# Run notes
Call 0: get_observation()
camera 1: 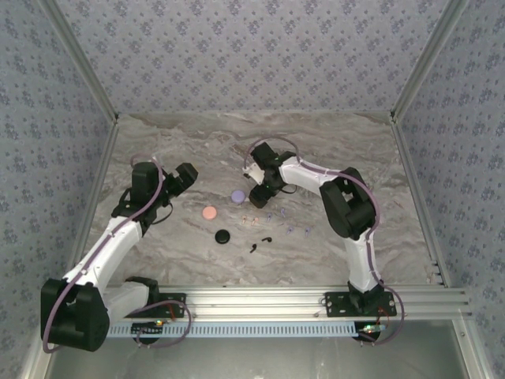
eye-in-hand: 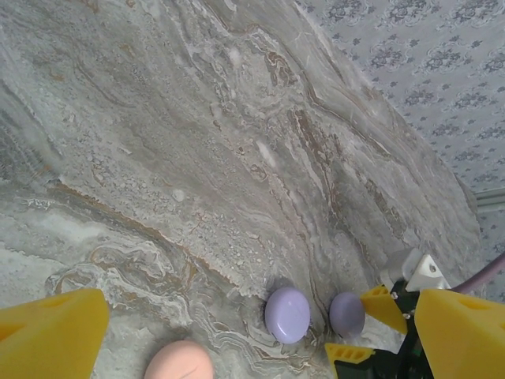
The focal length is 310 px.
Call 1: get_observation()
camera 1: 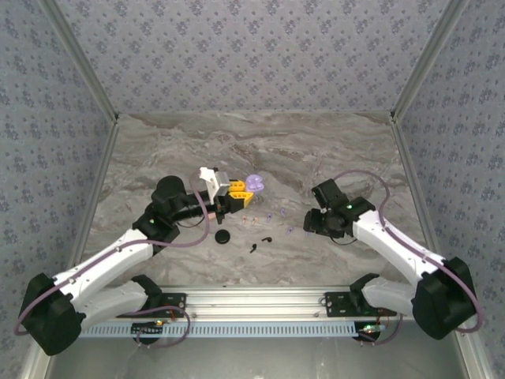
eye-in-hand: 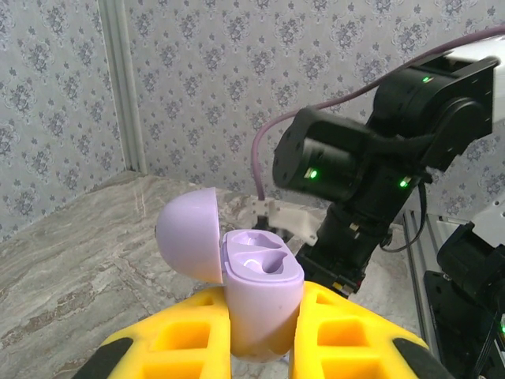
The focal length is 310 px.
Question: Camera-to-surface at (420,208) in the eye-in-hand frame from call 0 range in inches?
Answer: 21.9

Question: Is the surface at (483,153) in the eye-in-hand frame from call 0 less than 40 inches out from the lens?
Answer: yes

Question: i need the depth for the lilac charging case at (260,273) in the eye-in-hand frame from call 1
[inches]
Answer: 3.2

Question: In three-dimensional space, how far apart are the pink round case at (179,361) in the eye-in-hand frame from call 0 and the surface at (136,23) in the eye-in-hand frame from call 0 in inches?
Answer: 10.7

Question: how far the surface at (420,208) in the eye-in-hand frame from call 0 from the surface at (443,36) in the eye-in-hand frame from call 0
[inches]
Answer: 11.1

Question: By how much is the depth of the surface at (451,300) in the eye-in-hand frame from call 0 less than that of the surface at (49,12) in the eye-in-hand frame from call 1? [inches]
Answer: 20.3

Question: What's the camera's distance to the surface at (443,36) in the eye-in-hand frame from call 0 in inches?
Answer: 18.2

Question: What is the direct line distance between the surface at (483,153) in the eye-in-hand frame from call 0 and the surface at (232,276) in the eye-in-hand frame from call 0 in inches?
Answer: 26.6

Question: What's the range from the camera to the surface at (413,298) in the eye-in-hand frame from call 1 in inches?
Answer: 19.0

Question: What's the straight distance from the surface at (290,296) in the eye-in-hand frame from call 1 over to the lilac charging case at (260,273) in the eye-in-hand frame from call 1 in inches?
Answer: 0.4

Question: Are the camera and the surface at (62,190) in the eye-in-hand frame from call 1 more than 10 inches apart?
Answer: yes

